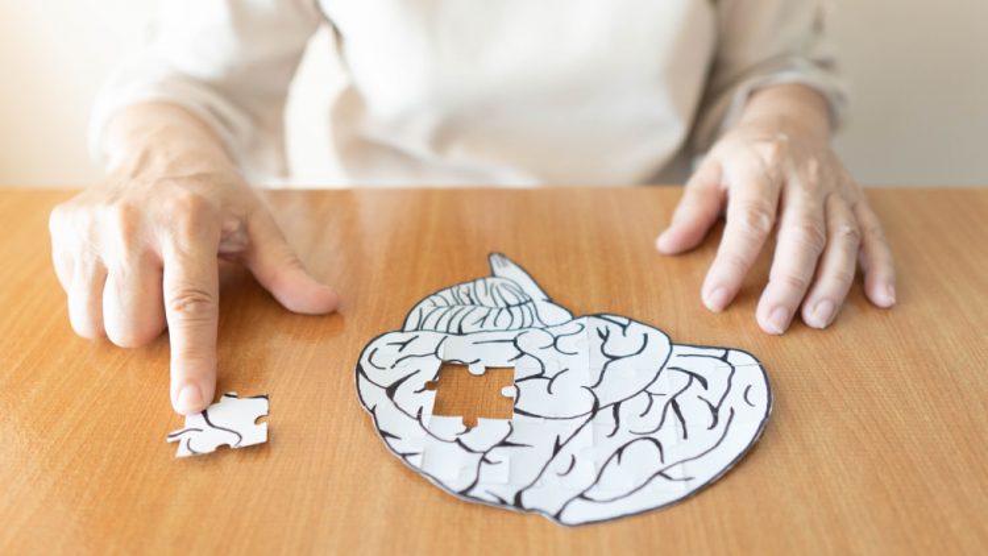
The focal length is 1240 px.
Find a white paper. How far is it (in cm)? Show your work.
Pixel: (563, 405)
Edge pixels: (357, 369), (760, 432)
Span in pixels = √((760 − 357)² + (432 − 369)²) = 408 px
Physical span ≈ 16.3 cm
Depth = focal length × physical span / span in pixels = 1240 × 16.3 / 408 = 49.5 cm
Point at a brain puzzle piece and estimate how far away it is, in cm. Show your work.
Pixel: (223, 426)
Edge pixels: (170, 442), (268, 409)
Span in pixels = √((268 − 170)² + (442 − 409)²) = 103 px
Physical span ≈ 4.1 cm
Depth = focal length × physical span / span in pixels = 1240 × 4.1 / 103 = 49.4 cm
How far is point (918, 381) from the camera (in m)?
0.507
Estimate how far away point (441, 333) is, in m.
0.536
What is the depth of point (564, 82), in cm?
72.2
